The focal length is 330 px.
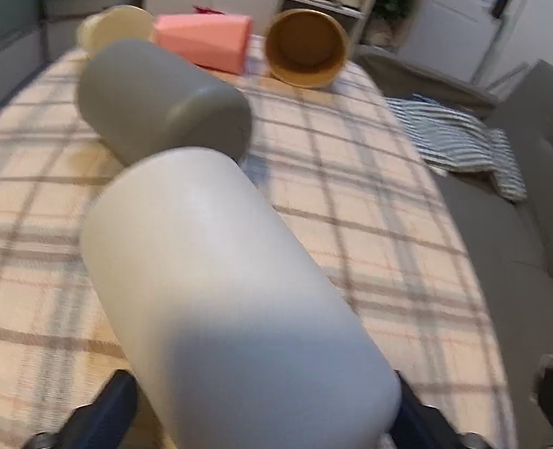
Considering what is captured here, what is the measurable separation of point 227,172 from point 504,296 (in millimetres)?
629

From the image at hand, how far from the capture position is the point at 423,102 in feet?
2.955

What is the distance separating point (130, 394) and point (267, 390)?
56 millimetres

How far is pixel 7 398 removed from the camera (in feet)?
0.287

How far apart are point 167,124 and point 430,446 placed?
0.155m

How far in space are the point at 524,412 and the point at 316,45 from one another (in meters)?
0.611

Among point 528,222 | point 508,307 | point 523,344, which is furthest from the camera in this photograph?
point 528,222

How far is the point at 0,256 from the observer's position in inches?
5.04

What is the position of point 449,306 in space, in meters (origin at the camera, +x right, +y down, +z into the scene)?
(0.108, 0.047, 0.181)

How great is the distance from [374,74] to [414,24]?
1230mm

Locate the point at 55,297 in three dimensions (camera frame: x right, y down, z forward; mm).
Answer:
(-101, 29, 125)

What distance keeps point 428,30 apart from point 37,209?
2.023 metres

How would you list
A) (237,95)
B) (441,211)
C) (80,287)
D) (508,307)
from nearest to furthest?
(80,287) → (237,95) → (441,211) → (508,307)

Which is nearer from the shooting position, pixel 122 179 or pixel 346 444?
pixel 346 444

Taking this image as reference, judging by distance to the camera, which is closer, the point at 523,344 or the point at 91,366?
the point at 91,366

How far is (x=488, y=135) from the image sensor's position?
2.834 feet

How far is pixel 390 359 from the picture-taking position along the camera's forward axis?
147mm

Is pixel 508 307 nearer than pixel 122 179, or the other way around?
pixel 122 179

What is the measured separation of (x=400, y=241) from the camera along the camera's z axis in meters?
0.207

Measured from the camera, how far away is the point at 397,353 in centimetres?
15.0

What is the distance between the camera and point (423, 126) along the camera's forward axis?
0.812m

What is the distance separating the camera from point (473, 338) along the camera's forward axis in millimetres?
170

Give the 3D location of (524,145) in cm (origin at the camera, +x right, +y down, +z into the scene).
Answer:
(75.6, -28.3, 78.8)
